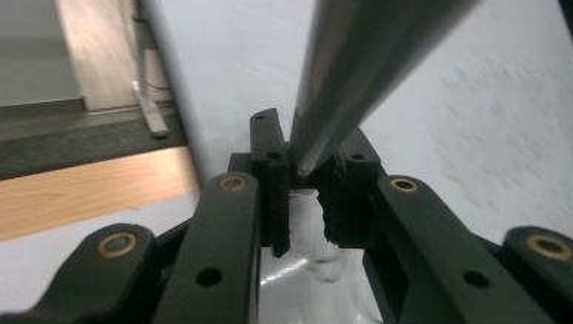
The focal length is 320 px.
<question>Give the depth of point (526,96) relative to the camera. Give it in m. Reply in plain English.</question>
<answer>The depth of point (526,96) is 0.246 m.</answer>
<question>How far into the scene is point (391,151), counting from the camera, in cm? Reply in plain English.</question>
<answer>Point (391,151) lies at roughly 15.6 cm from the camera.</answer>
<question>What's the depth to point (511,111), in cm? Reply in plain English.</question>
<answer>In this image, the depth of point (511,111) is roughly 22.9 cm.</answer>
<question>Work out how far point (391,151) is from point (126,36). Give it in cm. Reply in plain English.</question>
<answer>The straight-line distance between point (391,151) and point (126,36) is 235.0 cm.</answer>
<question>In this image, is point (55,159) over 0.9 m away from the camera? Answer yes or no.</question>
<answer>Yes.</answer>
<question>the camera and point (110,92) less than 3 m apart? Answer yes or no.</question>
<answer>Yes.</answer>
